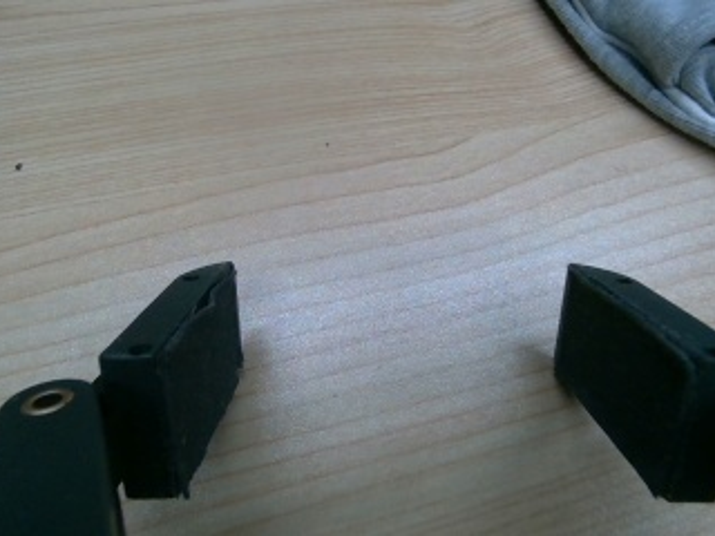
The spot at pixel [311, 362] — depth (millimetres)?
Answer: 106 millimetres.
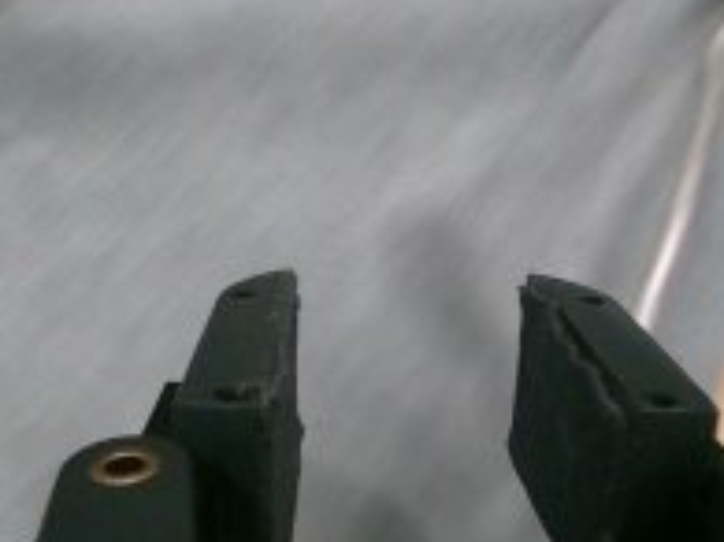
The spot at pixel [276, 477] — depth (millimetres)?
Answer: 79 millimetres.
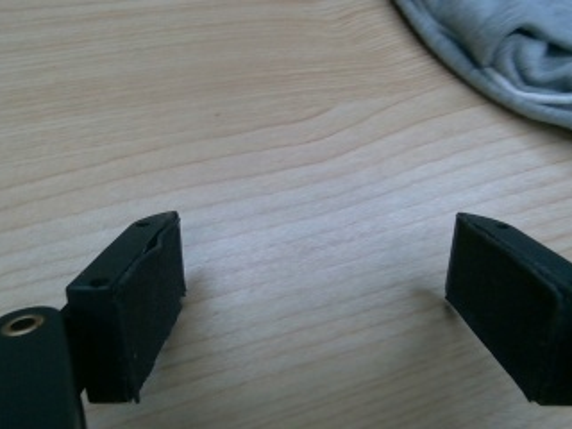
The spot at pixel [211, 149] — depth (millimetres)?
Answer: 131 millimetres.
